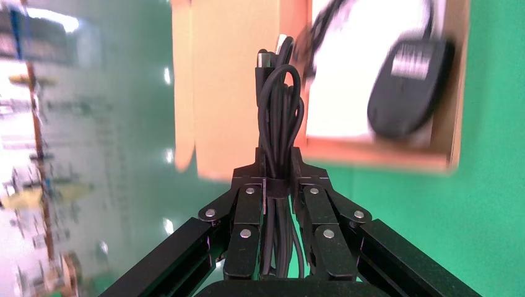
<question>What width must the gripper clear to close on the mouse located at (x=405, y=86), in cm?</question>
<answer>5.9 cm</answer>
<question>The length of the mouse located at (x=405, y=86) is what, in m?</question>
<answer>0.095 m</answer>
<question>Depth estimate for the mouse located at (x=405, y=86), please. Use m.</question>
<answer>0.245 m</answer>
